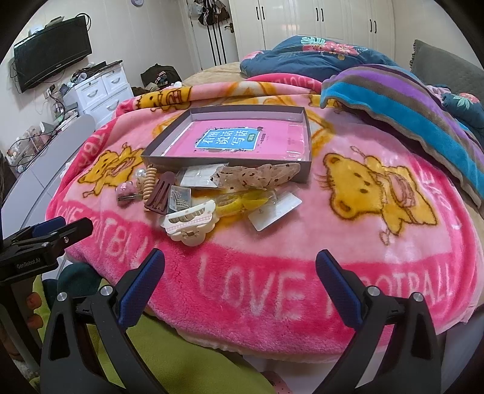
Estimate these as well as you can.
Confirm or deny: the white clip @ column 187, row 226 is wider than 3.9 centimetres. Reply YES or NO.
YES
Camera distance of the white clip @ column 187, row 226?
about 21.2 centimetres
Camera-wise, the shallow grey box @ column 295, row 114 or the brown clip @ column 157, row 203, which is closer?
the brown clip
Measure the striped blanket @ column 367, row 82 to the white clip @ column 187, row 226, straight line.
about 45.1 centimetres
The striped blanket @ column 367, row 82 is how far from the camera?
about 27.5 centimetres
